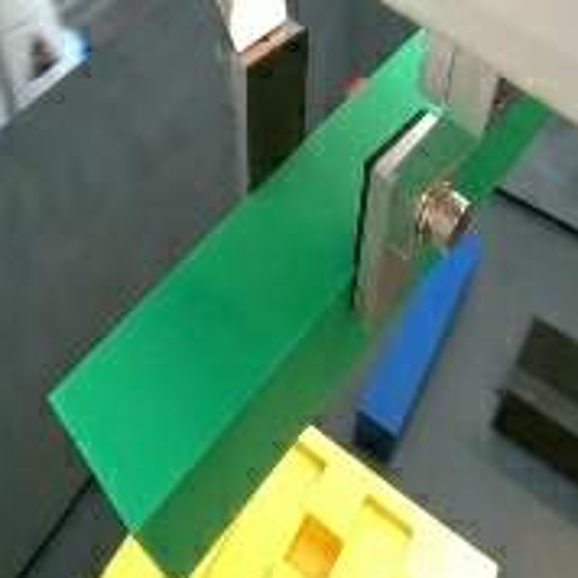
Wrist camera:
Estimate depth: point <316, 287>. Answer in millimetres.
144 millimetres

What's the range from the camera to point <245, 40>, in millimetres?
145 millimetres

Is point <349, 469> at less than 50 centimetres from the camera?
yes

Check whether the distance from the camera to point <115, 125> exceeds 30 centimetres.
yes

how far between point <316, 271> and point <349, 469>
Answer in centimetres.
26 centimetres

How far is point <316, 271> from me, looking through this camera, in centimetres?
15 centimetres

